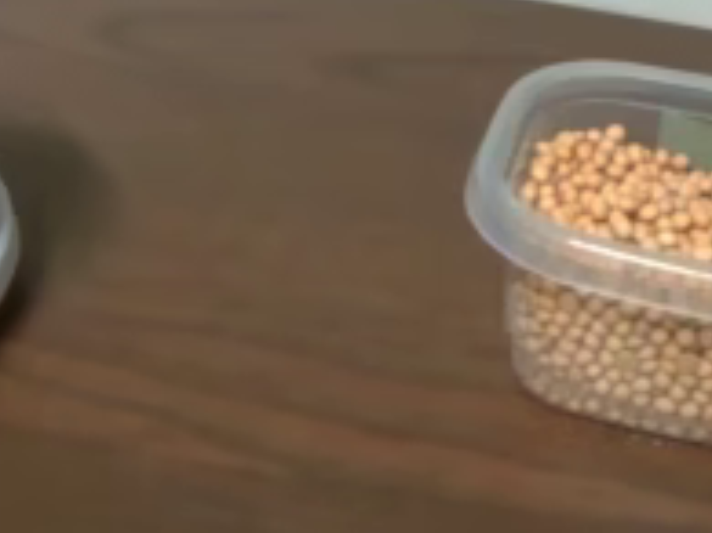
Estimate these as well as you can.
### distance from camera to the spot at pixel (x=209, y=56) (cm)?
53.7 centimetres

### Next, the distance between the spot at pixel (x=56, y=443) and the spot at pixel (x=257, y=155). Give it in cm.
16.3 centimetres

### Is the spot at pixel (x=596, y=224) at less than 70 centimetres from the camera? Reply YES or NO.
YES

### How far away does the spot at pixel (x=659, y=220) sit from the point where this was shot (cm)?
34.4 centimetres

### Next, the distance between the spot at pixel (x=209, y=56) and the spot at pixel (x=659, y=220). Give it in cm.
25.6 centimetres

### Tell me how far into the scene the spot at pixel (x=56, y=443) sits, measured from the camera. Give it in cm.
34.5 centimetres

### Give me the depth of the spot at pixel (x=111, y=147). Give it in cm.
47.2 centimetres

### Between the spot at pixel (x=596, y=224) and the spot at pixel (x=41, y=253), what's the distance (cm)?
18.5 centimetres

